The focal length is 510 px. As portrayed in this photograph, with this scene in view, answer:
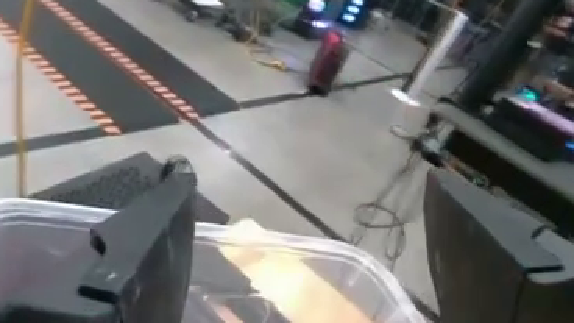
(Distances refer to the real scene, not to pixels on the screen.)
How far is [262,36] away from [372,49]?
3.870ft

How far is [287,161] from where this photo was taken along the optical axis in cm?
264.7

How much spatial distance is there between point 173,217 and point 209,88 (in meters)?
2.927

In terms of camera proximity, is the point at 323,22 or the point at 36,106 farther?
the point at 323,22

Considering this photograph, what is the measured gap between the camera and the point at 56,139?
1.927 m

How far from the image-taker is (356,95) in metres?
4.076

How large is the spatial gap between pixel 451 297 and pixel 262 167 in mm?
2371

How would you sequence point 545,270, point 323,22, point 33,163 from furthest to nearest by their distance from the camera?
point 323,22 → point 33,163 → point 545,270

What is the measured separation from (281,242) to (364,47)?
180.71 inches

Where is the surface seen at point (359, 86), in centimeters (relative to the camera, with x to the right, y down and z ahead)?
(59.5, -63.5, 429.4)

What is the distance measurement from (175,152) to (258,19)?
206.0 centimetres

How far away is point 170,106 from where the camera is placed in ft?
8.403

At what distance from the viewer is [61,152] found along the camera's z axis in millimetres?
1871

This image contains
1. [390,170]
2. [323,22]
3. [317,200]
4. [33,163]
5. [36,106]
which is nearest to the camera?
[33,163]

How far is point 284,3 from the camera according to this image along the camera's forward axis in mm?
4231

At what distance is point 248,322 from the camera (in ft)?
1.169

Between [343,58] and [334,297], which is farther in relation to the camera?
[343,58]

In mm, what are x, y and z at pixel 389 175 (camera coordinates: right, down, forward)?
(586, 75, 3057)

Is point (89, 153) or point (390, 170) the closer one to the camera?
point (89, 153)

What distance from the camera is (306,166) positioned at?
269.5cm

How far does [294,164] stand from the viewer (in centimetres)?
264.9

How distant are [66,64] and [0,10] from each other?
0.583 meters

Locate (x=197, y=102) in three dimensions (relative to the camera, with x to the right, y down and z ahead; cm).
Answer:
(-49.5, -32.6, 271.9)
